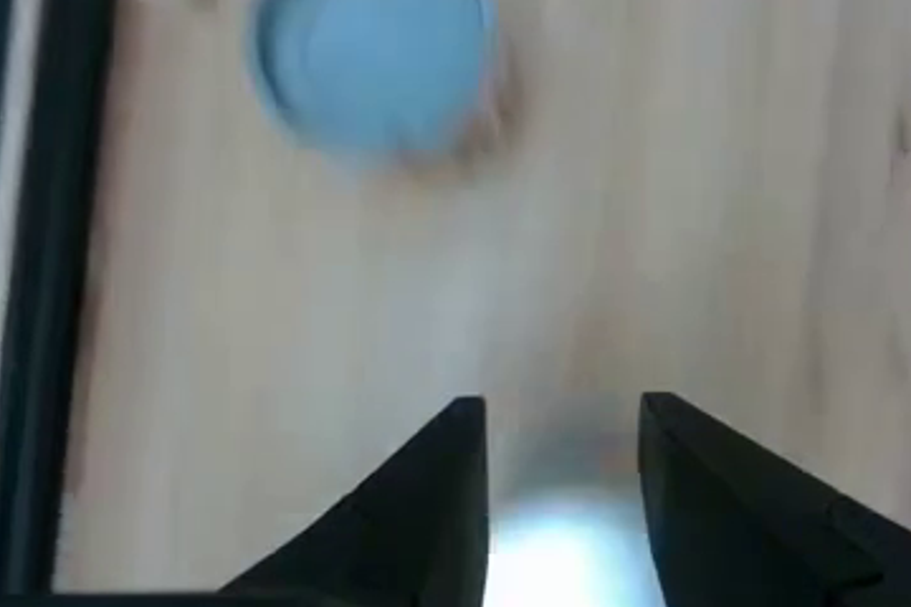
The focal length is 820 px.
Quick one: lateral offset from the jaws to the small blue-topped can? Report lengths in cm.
Left: 4cm.
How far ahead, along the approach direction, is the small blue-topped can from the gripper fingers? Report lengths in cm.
12cm.
